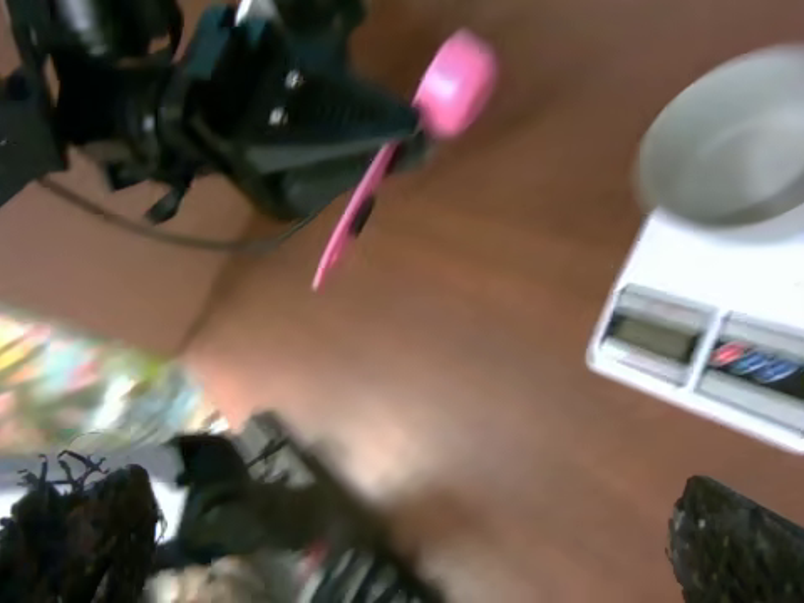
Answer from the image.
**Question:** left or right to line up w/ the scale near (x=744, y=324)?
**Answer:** right

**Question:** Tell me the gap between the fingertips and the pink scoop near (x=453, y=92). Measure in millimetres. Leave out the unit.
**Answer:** 193

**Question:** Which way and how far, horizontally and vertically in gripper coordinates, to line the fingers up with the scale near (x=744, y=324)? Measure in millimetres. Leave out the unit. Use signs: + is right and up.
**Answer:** (196, -79)

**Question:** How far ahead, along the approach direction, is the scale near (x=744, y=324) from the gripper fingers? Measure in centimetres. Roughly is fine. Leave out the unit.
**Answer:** 22

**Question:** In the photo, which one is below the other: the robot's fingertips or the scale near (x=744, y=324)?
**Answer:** the robot's fingertips

